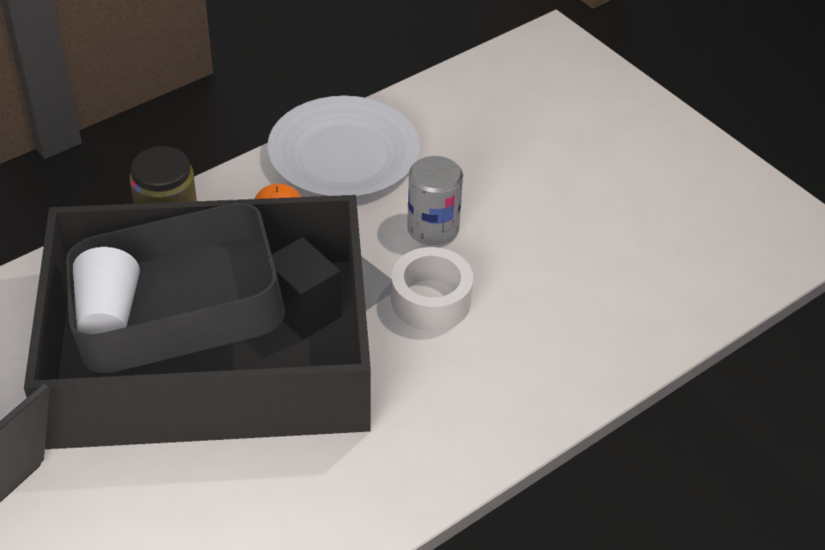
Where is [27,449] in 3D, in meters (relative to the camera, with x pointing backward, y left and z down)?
(-1.543, 0.441, 0.200)

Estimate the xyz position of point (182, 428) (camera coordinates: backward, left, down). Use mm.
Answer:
(-1632, 278, 186)

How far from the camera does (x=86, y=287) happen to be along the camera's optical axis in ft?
5.307

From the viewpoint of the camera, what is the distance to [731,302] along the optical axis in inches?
72.20

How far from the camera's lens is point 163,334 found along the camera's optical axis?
1582 millimetres

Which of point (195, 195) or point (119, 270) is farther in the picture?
point (195, 195)

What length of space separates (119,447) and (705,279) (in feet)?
2.684

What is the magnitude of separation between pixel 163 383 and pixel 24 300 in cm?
34.3

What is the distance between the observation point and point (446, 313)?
5.788ft

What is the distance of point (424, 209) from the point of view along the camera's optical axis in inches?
72.51

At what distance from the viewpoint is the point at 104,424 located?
5.292 feet

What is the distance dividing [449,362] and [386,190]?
33.5cm

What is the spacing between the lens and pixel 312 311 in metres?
1.739

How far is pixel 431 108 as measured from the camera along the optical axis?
6.889 feet

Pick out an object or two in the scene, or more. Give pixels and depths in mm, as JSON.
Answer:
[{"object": "bin", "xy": [185, 282], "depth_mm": 1716}]

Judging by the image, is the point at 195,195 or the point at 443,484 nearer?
the point at 443,484

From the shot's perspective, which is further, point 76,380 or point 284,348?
point 284,348

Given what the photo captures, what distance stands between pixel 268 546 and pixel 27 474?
0.305 m
